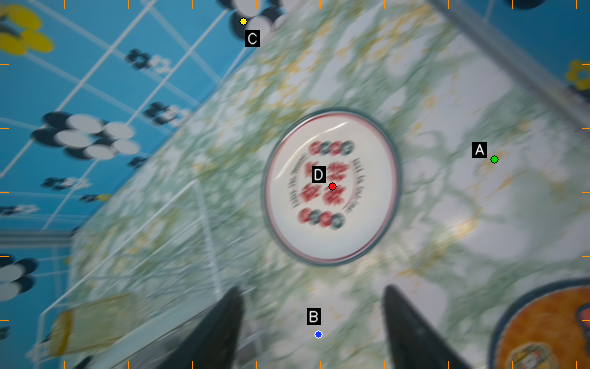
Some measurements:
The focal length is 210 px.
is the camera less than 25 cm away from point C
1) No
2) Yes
1
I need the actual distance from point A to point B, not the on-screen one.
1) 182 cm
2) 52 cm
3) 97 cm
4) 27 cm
4
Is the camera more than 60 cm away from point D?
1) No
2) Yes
1
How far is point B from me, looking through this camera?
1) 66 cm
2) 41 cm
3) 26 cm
3
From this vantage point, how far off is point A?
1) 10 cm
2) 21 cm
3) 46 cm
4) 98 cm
2
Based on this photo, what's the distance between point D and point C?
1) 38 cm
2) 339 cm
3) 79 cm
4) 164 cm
1
